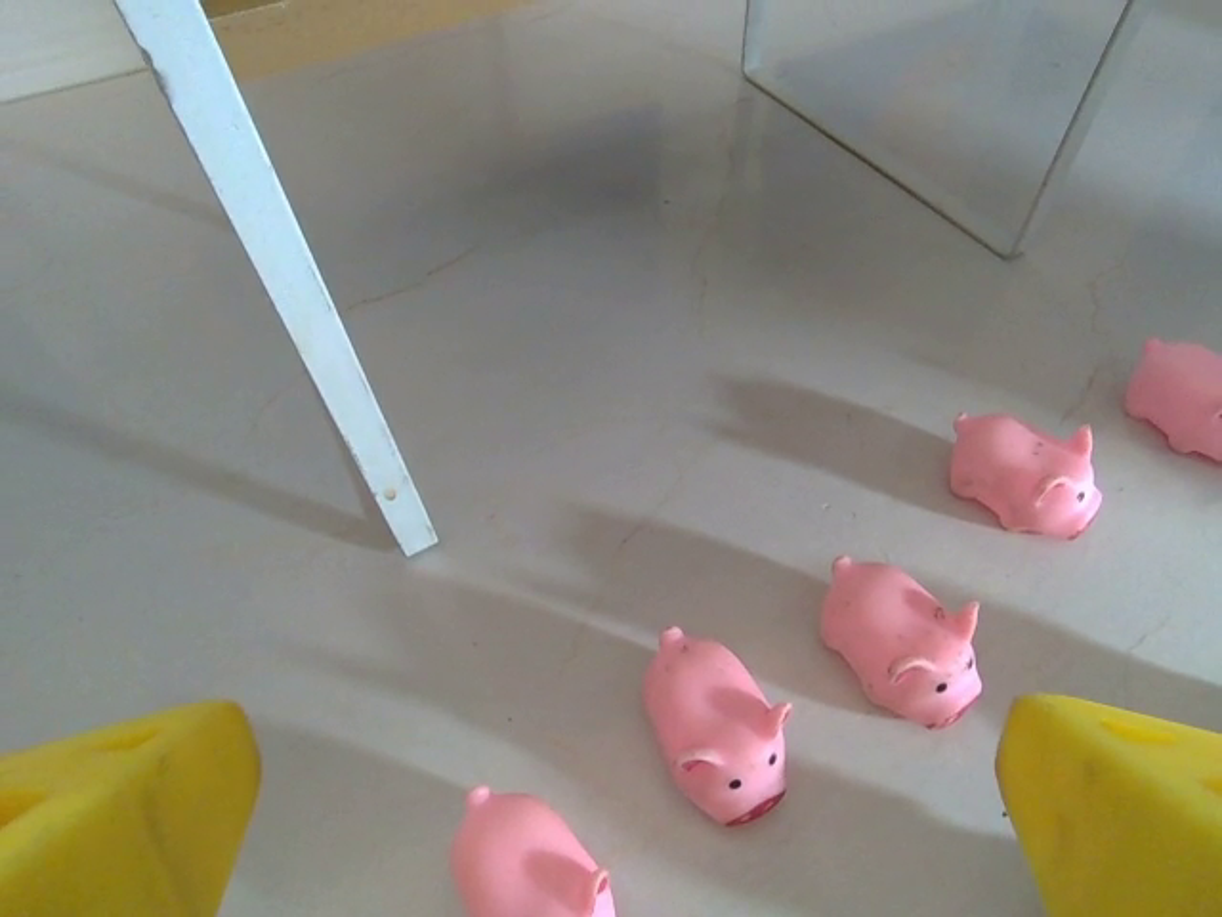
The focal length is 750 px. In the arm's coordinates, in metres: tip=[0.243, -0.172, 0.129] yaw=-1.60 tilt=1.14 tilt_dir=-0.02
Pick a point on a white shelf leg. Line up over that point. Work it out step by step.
White shelf leg: at (172, 29)
Going straight down, the gripper lands at: (631, 904)
Gap right in the image: about -0.073 m
Gap up in the image: about 0.099 m
Image right, in the arm's axes = (cos(yaw), sin(yaw)) = (cos(-1.60), sin(-1.60)) = (-0.029, -1.000)
Image up, in the arm's axes = (-sin(yaw), cos(yaw)) = (1.000, -0.029)
Move = gap right * image right + gap up * image up = -0.073 * (-0.029, -1.000) + 0.099 * (1.000, -0.029) = (0.101, 0.070) m
Target = tip + move = (0.243, -0.172) + (0.101, 0.070) = (0.344, -0.102) m
Length of the move = sqrt(0.101^2 + 0.070^2) = 0.123 m
Already lined up (within 0.02 m)? 0.123 >= 0.02, so no
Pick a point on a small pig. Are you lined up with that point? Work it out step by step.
Small pig: at (718, 730)
Going straight down, the gripper lands at: (631, 904)
Gap right in the image: about 0.021 m
Gap up in the image: about 0.033 m
Image right, in the arm's axes = (cos(yaw), sin(yaw)) = (cos(-1.60), sin(-1.60)) = (-0.029, -1.000)
Image up, in the arm's axes = (-sin(yaw), cos(yaw)) = (1.000, -0.029)
Move = gap right * image right + gap up * image up = 0.021 * (-0.029, -1.000) + 0.033 * (1.000, -0.029) = (0.032, -0.022) m
Target = tip + move = (0.243, -0.172) + (0.032, -0.022) = (0.275, -0.194) m
Length of the move = sqrt(0.032^2 + (-0.022)^2) = 0.039 m
Lined up (within 0.02 m)? 0.039 >= 0.02, so no
